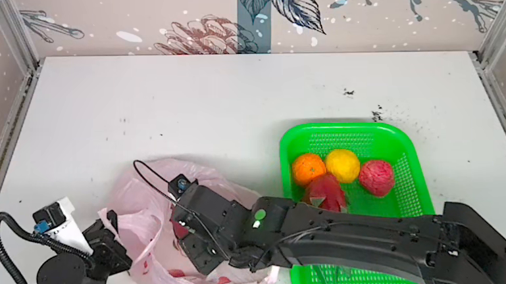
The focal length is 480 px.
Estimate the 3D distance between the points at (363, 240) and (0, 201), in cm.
78.6
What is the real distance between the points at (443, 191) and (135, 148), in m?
0.66
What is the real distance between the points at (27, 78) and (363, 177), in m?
0.90
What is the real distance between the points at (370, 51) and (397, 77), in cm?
10.7
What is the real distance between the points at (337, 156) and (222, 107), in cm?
31.6
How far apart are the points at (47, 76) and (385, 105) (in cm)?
86.0
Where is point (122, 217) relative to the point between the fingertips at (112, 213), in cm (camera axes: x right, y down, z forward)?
1.4, 0.8, 0.5
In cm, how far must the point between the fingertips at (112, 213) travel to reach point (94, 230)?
7.7
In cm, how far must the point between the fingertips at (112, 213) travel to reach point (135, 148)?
27.7
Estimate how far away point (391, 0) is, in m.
1.18
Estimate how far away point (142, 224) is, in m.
0.79
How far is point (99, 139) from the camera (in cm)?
109.8
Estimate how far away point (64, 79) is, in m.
1.25
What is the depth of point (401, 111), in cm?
113.7
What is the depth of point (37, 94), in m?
1.19
